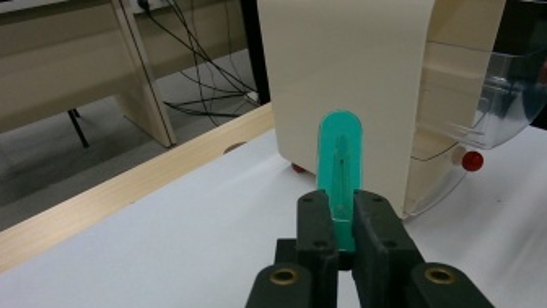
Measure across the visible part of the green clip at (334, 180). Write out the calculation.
True span ≈ 1.7 cm
Endpoints: (318, 180), (361, 182)
Span in the image = sqrt((361 - 318)^2 + (182 - 180)^2) = 43 px
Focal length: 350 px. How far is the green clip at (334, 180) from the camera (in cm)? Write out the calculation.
Depth = focal length * true span / span in the image = 350 * 1.7 / 43 = 13.8 cm
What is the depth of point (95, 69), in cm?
141.3
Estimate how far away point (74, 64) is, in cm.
135.4
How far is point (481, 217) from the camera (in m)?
0.33
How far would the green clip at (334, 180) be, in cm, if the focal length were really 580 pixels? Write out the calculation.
Depth = focal length * true span / span in the image = 580 * 1.7 / 43 = 22.9 cm
